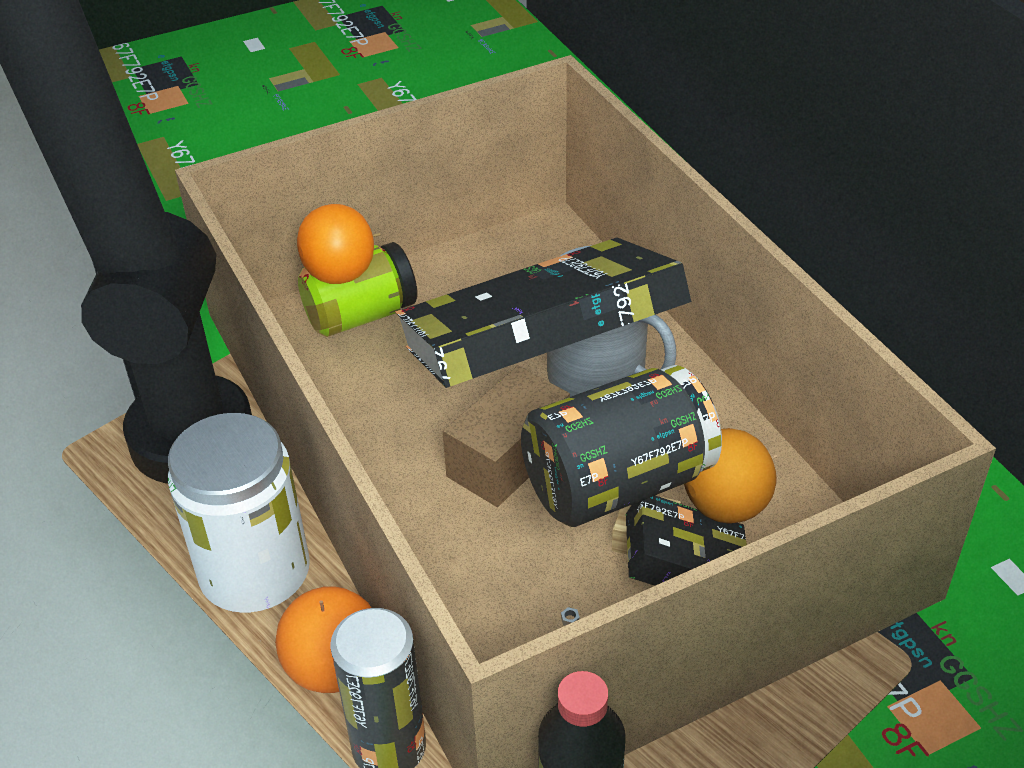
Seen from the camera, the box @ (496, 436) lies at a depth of 1.075 meters.
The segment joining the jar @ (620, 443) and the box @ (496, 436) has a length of 0.187 meters.
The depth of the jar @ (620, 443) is 0.910 meters.
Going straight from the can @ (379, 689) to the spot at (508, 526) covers 0.264 meters.
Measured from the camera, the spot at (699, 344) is 1.231 meters away.
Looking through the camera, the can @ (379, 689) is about 0.843 meters away.
